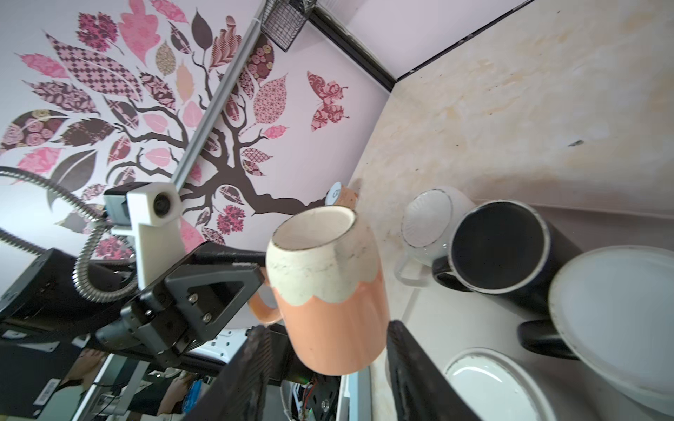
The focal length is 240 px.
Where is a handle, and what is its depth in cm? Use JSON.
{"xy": [539, 338], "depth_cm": 17.6}
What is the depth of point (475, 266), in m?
0.204
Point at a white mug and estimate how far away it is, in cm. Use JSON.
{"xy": [434, 214], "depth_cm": 28.0}
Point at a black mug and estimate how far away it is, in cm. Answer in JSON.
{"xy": [509, 250], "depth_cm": 18.7}
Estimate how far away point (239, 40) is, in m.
0.681
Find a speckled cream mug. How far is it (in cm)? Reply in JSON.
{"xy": [338, 316], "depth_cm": 13.5}
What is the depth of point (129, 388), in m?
0.706
